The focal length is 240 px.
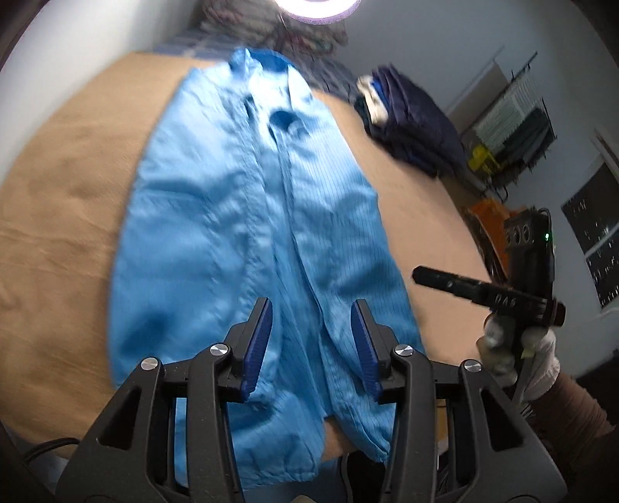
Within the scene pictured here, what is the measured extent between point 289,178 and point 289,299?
0.162 meters

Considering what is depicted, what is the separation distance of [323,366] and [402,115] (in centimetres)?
54.2

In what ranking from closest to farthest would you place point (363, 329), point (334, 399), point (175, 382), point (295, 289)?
1. point (175, 382)
2. point (363, 329)
3. point (334, 399)
4. point (295, 289)

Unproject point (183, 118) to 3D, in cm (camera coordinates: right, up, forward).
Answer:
(-17.3, 17.7, 26.4)

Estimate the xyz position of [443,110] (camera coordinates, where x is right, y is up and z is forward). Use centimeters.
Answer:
(128.9, 129.0, 175.0)

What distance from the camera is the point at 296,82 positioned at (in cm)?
49.6

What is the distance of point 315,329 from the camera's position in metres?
0.212

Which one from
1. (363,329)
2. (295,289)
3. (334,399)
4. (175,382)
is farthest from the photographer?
(295,289)

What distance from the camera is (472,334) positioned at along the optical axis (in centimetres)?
34.2

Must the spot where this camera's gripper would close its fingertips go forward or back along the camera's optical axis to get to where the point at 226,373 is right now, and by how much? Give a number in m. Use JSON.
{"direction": "back", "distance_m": 0.062}

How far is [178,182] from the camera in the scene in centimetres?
20.9

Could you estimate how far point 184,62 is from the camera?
38.9 cm

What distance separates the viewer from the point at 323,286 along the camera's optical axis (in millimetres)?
242

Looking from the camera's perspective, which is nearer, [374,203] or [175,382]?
[175,382]

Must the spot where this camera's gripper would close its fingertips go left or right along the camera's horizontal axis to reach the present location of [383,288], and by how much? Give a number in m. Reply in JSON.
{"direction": "right", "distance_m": 0.081}

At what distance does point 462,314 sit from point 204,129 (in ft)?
1.674

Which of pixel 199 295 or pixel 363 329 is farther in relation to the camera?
pixel 199 295

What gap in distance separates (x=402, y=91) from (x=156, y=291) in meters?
0.668

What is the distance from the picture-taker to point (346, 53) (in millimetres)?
1240

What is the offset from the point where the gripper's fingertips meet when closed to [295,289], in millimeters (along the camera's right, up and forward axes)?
(-12, -7, 94)

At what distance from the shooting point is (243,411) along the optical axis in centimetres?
13.9

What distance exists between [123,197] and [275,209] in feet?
0.567

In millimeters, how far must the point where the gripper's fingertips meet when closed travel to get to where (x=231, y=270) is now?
103

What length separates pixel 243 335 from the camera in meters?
0.085

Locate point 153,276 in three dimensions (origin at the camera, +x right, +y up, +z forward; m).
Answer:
(-0.123, -0.024, 0.158)

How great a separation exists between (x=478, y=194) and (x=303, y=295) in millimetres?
3029

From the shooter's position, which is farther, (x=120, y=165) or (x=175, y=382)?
(x=120, y=165)
